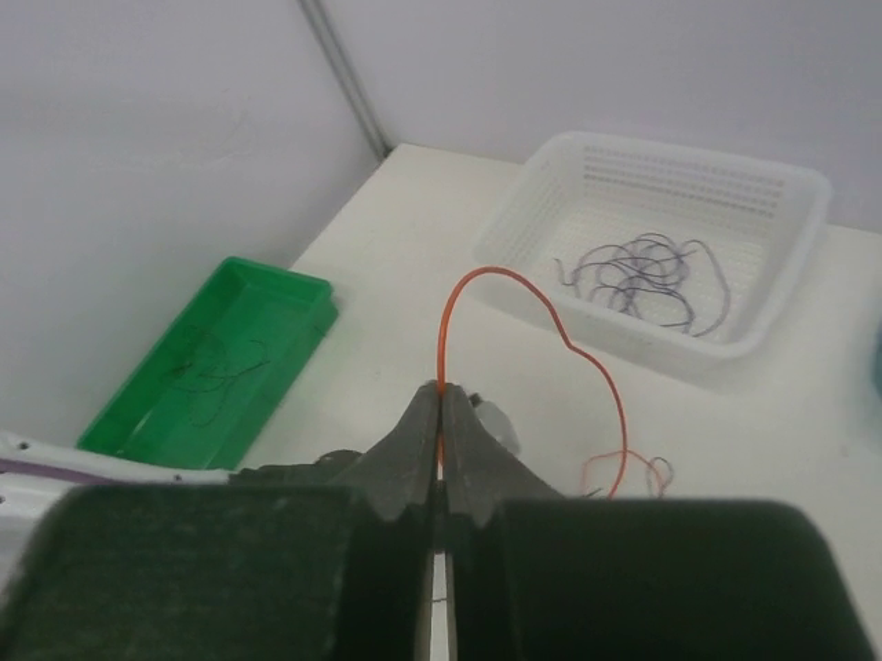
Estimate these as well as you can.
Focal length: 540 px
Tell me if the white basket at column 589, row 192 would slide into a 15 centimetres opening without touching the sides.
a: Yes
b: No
b: No
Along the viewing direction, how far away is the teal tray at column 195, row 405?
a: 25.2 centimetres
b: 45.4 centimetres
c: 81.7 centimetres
c: 81.7 centimetres
